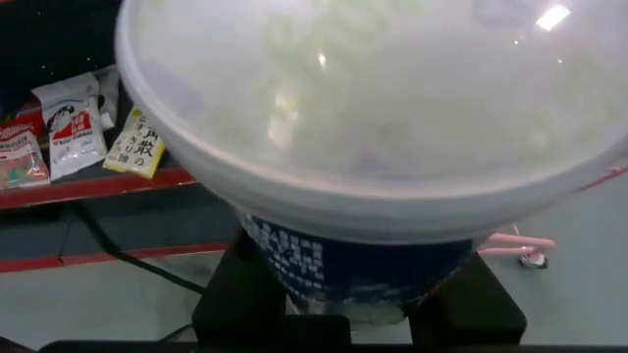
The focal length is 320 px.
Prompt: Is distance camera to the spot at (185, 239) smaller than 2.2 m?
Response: Yes.

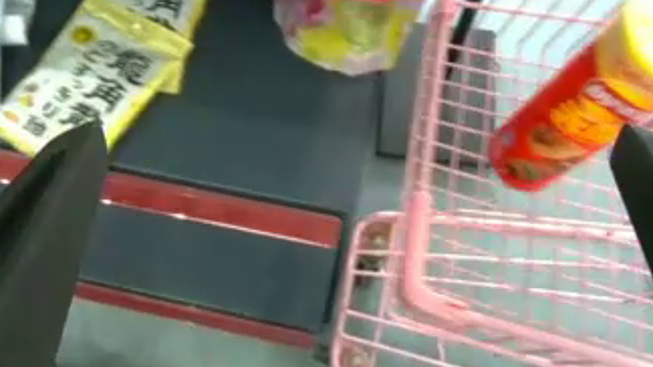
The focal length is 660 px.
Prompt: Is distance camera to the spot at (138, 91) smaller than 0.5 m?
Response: No.

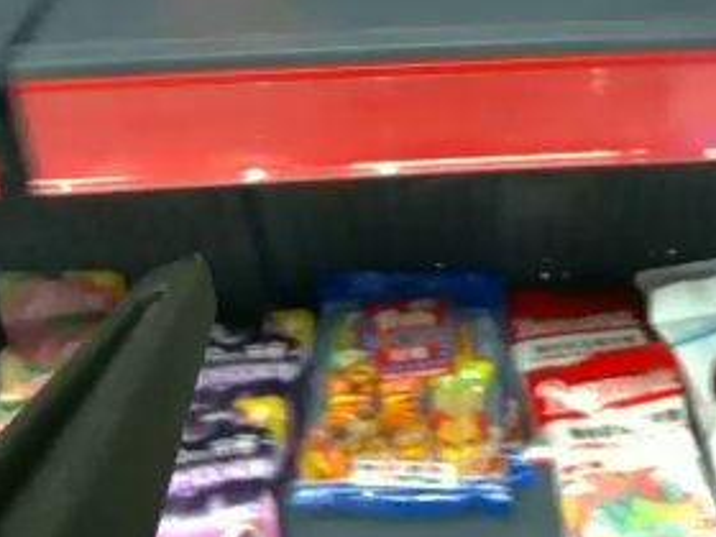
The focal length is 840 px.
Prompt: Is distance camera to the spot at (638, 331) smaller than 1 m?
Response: Yes.

